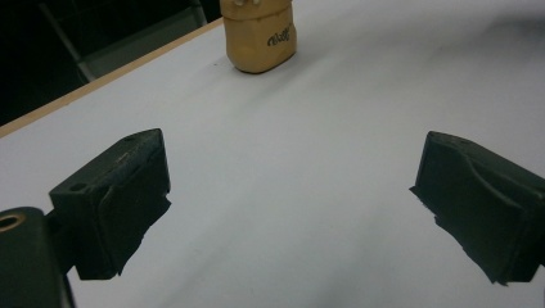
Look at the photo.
Query: how far away is the surface at [494, 235] from the surface at [260, 270]
In centimeters, please.
Result: I'd say 11.2 cm.
Query: Which is the closer of the two, the surface at [260, 270] or the surface at [378, 164]?
Result: Looks like the surface at [260, 270].
Query: What depth would a depth sensor at the camera report for the surface at [386, 181]? In centimeters, please.
Result: 17.8 cm.
Query: Do you think the surface at [178, 239] or the surface at [494, 235] is closer to the camera?
Result: That's the surface at [494, 235].
Query: How far does the camera sit from the surface at [238, 229]? In centimeters, please.
Result: Roughly 17.3 cm.
Query: What depth would a depth sensor at the camera report for the surface at [121, 211]? In centimeters, please.
Result: Looks like 7.3 cm.
